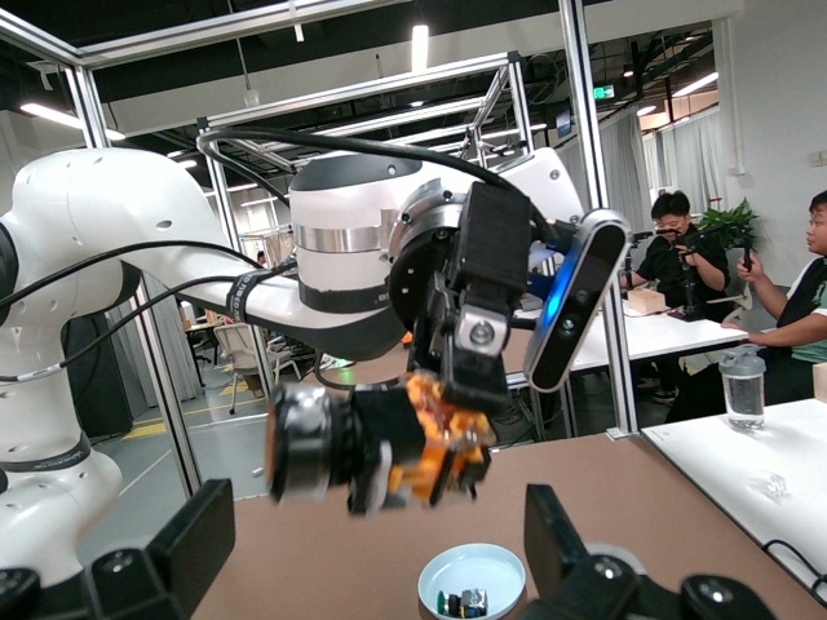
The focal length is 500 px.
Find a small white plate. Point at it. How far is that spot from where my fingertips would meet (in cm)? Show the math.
Where the fingertips would meet: at (383, 494), depth ≈ 16.4 cm
Small white plate: at (492, 568), depth ≈ 88.1 cm
Ahead = object depth - fingertip depth = 88.1 - 16.4 = 71.7 cm
Right of the fingertips ≈ 14.6 cm
Down from the fingertips ≈ 39.5 cm
Total distance = √(ahead² + right² + down²) = √(71.7² + 14.6² + 39.5²) = 83.2 cm
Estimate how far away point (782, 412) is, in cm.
124.4
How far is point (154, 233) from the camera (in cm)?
42.6
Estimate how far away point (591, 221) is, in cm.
29.8
